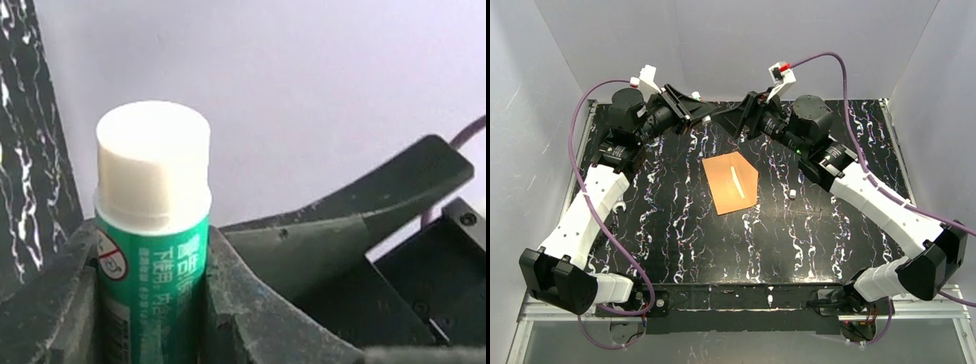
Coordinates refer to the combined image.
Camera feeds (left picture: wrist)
what is distance of the glue stick at (x=153, y=241) to the camera
Approx. 98 mm
From this vantage point, how far off is the point at (x=339, y=220)?
Approx. 212 mm
For my depth test, please say which of the point at (x=291, y=288) and the point at (x=204, y=72) is the farther object.
The point at (x=204, y=72)
Which of the two, the point at (x=438, y=125) or the point at (x=192, y=260), is further from the camera?
The point at (x=438, y=125)
how far the glue stick at (x=153, y=241) from the point at (x=291, y=288)
Approx. 130 mm
Work out how far the point at (x=298, y=194) is from the camera's viewpoint.
Approx. 790 mm
Depth estimate for the point at (x=308, y=131), please.
Approx. 775 mm
how far apart the point at (x=192, y=260) and the point at (x=339, y=220)
Approx. 114 mm
